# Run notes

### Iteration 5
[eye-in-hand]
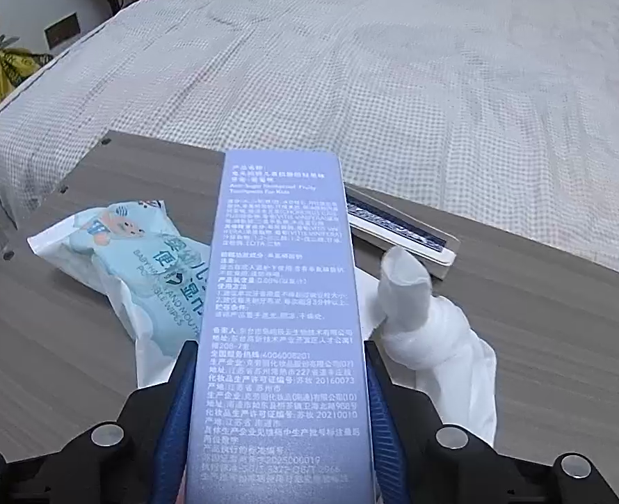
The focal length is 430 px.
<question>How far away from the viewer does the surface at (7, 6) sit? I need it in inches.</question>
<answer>39.4</answer>
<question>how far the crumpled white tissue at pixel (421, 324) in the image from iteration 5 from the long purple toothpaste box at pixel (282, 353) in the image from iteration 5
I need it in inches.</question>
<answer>2.4</answer>
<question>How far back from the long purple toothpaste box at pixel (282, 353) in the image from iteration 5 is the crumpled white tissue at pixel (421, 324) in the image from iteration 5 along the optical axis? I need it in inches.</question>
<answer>1.6</answer>

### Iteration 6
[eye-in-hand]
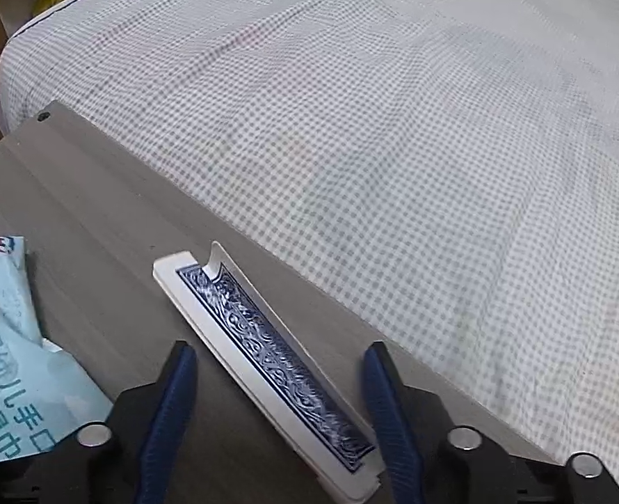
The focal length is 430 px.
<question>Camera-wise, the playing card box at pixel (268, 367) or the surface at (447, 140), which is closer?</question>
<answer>playing card box at pixel (268, 367)</answer>
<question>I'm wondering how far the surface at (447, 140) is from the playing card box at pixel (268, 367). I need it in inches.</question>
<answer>10.5</answer>
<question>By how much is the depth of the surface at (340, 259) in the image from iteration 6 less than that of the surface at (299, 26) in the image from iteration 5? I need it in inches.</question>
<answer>12.5</answer>
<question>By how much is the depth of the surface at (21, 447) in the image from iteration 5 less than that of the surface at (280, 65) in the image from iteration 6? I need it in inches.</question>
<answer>8.4</answer>

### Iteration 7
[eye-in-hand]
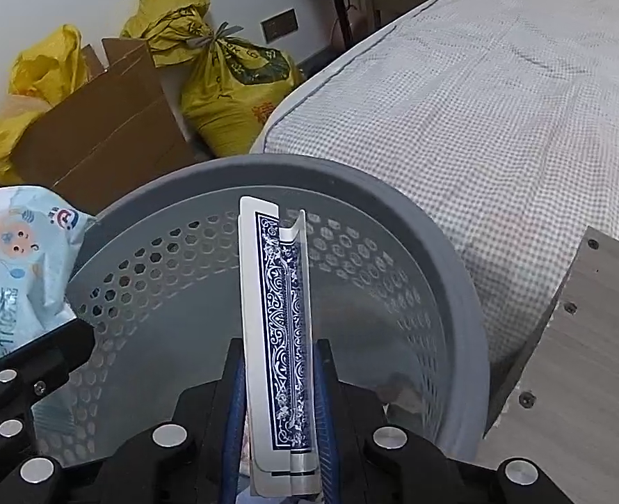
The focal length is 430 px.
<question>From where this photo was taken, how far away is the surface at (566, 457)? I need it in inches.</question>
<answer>5.7</answer>
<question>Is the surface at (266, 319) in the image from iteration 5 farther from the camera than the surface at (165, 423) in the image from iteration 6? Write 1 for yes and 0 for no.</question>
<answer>1</answer>
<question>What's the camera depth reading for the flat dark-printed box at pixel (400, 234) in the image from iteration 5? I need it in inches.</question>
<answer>7.8</answer>
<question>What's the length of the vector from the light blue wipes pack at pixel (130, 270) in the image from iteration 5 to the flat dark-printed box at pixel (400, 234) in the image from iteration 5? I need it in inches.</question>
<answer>4.7</answer>
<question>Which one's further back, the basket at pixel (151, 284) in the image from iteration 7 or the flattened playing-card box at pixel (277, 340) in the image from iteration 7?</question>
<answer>basket</answer>
